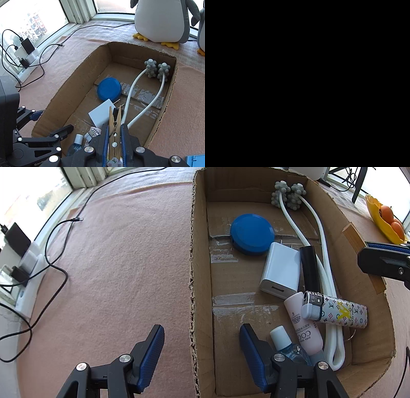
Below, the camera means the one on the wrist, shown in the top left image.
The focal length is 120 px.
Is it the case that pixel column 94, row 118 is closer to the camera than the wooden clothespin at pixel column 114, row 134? nope
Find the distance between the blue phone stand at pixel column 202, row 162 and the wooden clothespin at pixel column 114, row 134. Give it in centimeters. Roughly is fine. 17 cm
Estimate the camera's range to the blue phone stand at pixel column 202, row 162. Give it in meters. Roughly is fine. 0.10 m
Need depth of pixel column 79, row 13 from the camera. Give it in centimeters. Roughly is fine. 52 cm
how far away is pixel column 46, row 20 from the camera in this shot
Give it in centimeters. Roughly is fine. 46 cm
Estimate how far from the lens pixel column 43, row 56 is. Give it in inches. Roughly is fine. 18 in
